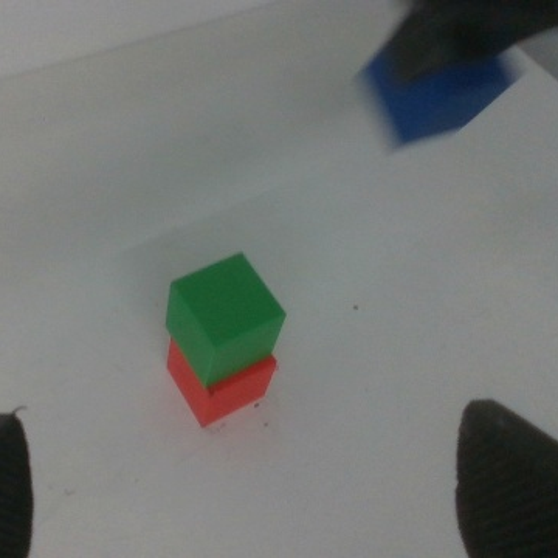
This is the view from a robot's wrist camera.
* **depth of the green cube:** 39.0 cm
